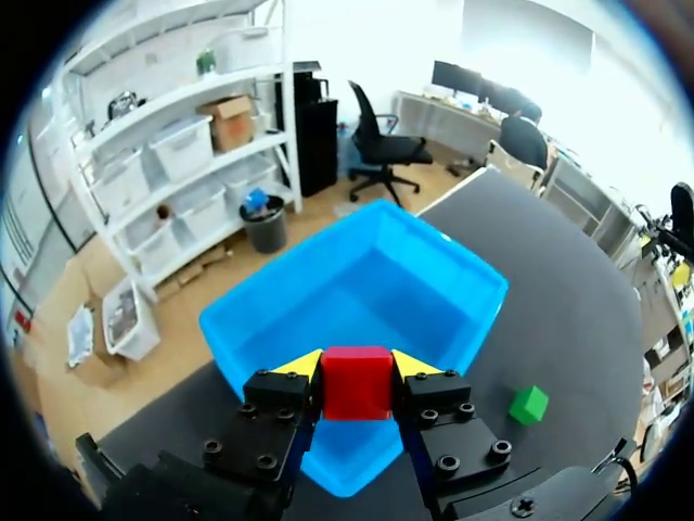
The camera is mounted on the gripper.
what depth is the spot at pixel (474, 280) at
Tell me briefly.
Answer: About 0.21 m.
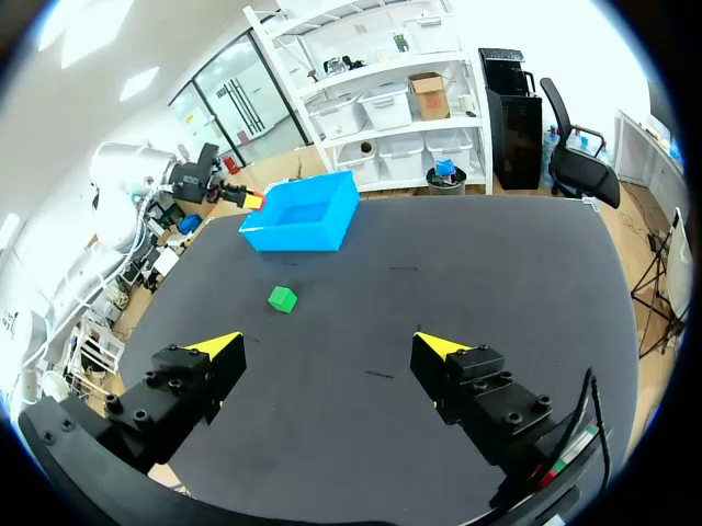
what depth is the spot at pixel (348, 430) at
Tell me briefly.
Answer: About 0.21 m.
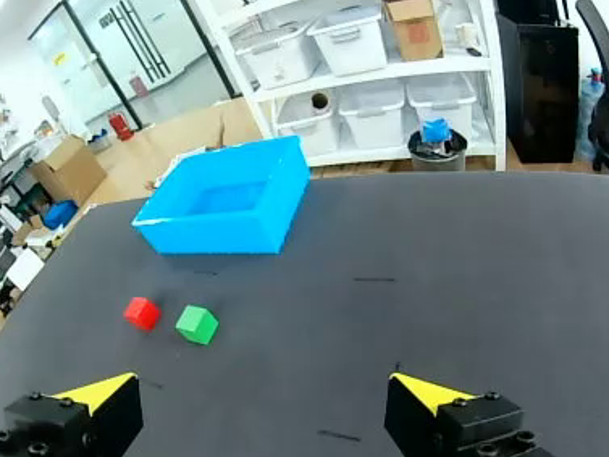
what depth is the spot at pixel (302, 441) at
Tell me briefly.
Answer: About 0.24 m.
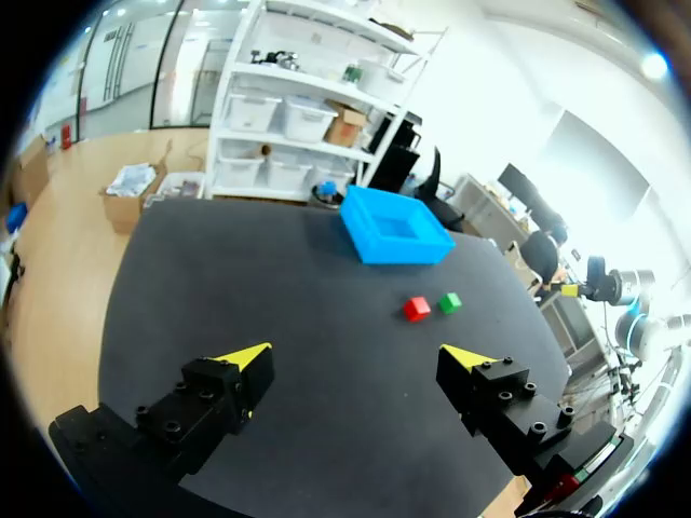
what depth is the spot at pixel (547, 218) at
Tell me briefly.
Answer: About 2.10 m.
